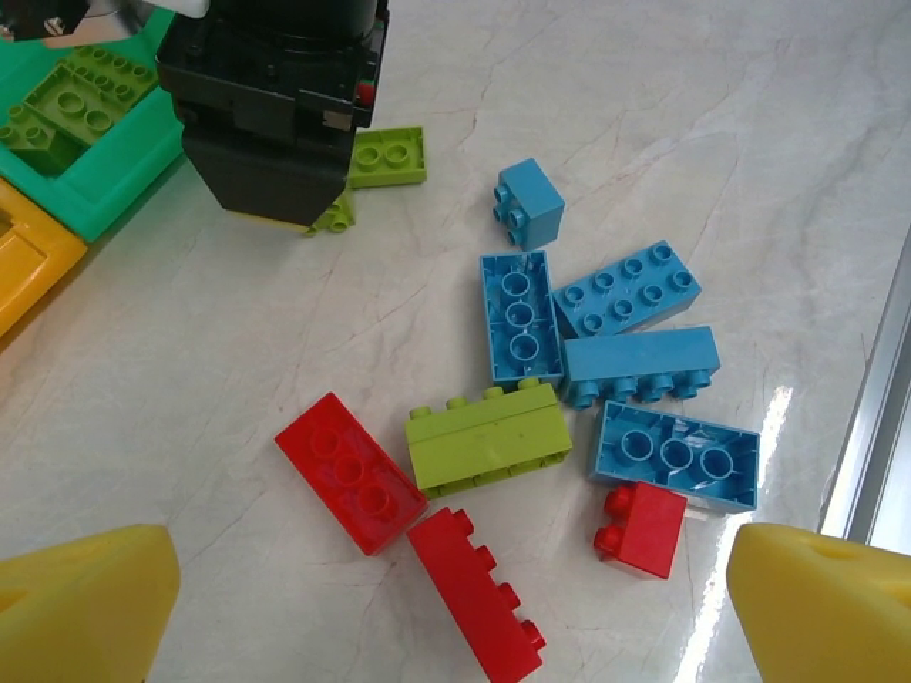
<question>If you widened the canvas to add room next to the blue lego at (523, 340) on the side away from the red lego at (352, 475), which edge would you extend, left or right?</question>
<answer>Right</answer>
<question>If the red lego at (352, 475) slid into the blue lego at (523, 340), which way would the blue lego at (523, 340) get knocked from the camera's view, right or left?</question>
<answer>Right</answer>
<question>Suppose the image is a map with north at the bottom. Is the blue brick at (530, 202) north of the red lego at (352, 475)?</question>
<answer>No</answer>
